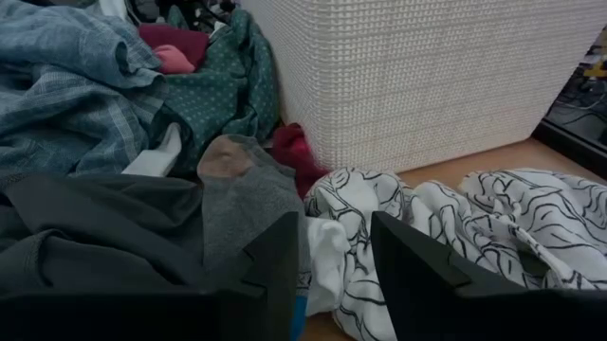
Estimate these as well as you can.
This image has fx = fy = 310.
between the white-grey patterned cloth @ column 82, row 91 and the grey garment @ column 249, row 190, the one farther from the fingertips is the white-grey patterned cloth.
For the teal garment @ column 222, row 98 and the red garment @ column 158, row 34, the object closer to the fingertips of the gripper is the teal garment.
